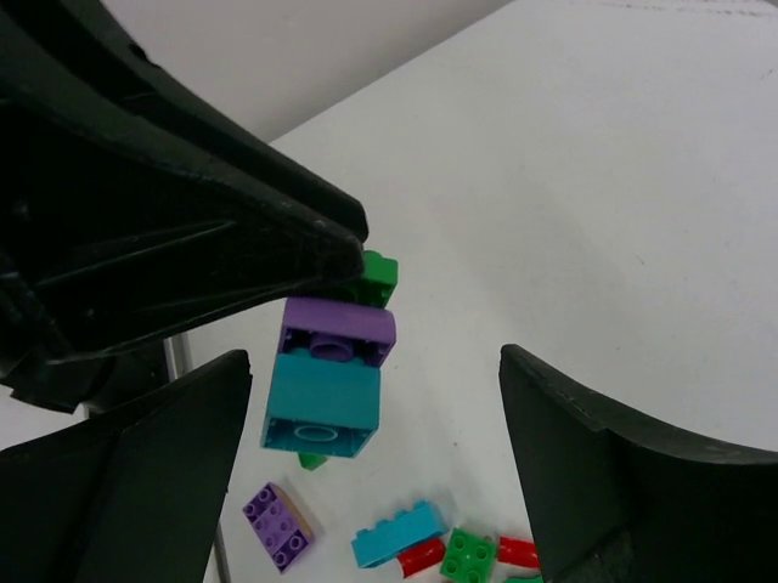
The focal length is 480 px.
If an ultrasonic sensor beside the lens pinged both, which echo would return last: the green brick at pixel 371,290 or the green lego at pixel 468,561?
the green lego
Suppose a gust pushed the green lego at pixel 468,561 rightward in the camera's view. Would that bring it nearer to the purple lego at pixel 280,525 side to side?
no
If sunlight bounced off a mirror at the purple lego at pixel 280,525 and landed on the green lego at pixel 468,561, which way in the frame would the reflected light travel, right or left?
right
